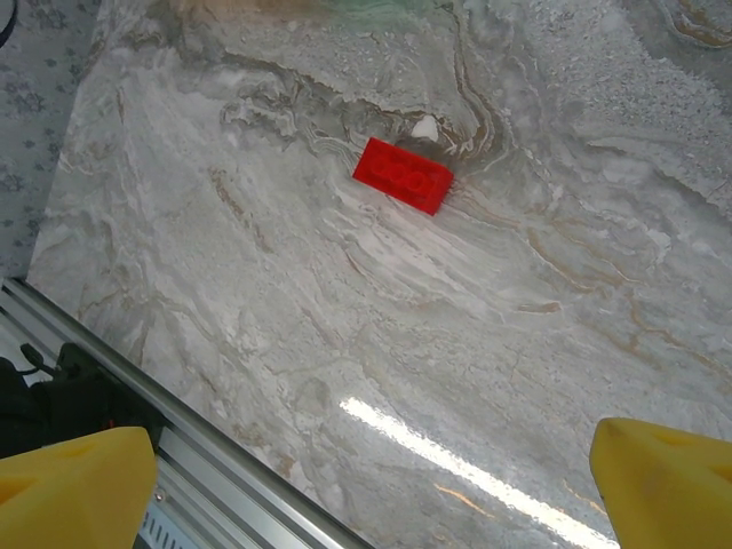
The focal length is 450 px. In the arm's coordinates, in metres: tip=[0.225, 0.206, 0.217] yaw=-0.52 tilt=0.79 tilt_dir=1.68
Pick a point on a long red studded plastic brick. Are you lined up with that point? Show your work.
Long red studded plastic brick: at (410, 177)
Going straight down, the gripper lands at: (546, 382)
Error right in the picture ~ -0.071 m
Error up in the picture ~ 0.134 m
Picture right, in the arm's axes = (cos(yaw), sin(yaw)) = (cos(-0.52), sin(-0.52)) = (0.868, -0.497)
Picture up, in the arm's axes = (-sin(yaw), cos(yaw)) = (0.497, 0.868)
Move = error right * picture right + error up * picture up = -0.071 * (0.868, -0.497) + 0.134 * (0.497, 0.868) = (0.005, 0.152) m
New position = tip + move = (0.225, 0.206) + (0.005, 0.152) = (0.230, 0.358) m
Distance to move = sqrt(0.005**2 + 0.152**2) = 0.152 m
Lined up (within 0.02 m)? 0.152 >= 0.02, so no
